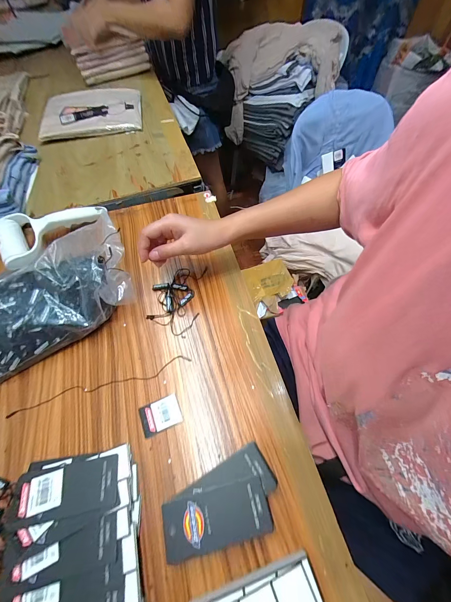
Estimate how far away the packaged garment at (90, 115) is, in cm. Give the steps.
Opposite edges: (41, 120), (141, 107)
Actual size: about 27.0 cm
Size in pixels = sqrt((141 - 41)^2 + (120 - 107)^2) = 101 px
Focal length: about 250 px
Distance from the camera = focal length * actual size / size in pixels = 250 * 27.0 / 101 = 66.8 cm
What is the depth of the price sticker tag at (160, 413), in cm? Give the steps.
Opposite edges: (141, 425), (180, 408)
Actual size: about 5.5 cm
Size in pixels = sqrt((180 - 141)^2 + (425 - 408)^2) = 43 px
Distance from the camera = focal length * actual size / size in pixels = 250 * 5.5 / 43 = 32.0 cm
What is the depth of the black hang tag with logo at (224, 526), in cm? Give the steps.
Opposite edges: (164, 534), (269, 507)
Actual size: about 11.3 cm
Size in pixels = sqrt((269 - 164)^2 + (534 - 507)^2) = 108 px
Distance from the camera = focal length * actual size / size in pixels = 250 * 11.3 / 108 = 26.2 cm
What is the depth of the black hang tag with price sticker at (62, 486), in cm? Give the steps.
Opposite edges: (10, 503), (117, 482)
Actual size: about 12.2 cm
Size in pixels = sqrt((117 - 10)^2 + (503 - 482)^2) = 109 px
Distance from the camera = focal length * actual size / size in pixels = 250 * 12.2 / 109 = 28.0 cm
